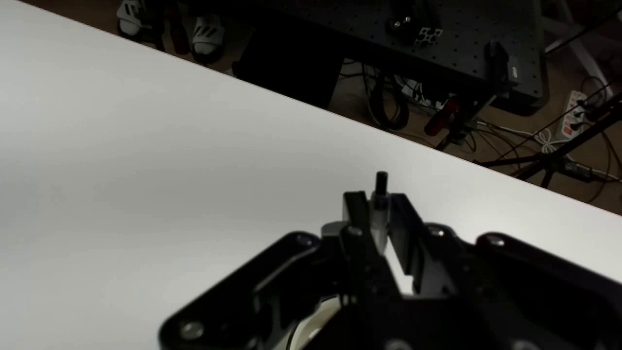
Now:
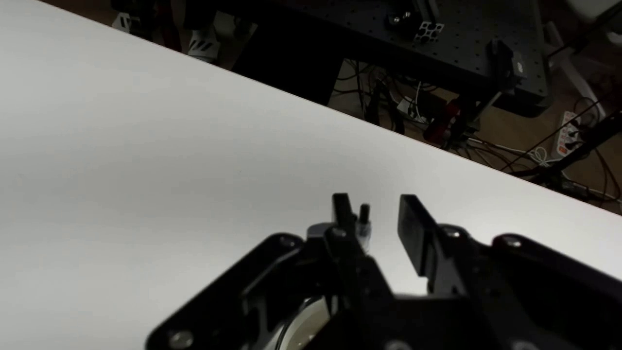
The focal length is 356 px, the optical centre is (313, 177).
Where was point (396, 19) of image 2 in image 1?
[397, 24]
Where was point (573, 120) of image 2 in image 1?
[580, 101]
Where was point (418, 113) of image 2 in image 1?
[422, 97]
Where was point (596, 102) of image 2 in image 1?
[605, 85]
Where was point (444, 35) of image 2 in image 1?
[444, 38]
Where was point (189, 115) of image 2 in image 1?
[202, 124]
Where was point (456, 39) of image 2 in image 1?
[455, 41]
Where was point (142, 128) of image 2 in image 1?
[160, 138]
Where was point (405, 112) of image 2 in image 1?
[410, 95]
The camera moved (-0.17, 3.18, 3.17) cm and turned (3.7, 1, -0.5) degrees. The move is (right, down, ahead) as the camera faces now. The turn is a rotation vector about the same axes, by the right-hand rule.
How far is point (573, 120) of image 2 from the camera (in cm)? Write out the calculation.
Match in image 1: (580, 101)
Lens distortion: small
With the camera's turn undone = (580, 101) rotated by (-3.7, -1, 0.5) degrees = (568, 128)
Parallax in y = 128 - 120 = 8 px, too small to triangulate
Depth ≈ 170.8 cm
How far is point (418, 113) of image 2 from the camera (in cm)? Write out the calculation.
Match in image 1: (422, 97)
Lens distortion: small
With the camera's turn undone = (422, 97) rotated by (-3.7, -1, 0.5) degrees = (415, 122)
Parallax in y = 122 - 113 = 9 px, too small to triangulate
Depth ≈ 147.7 cm
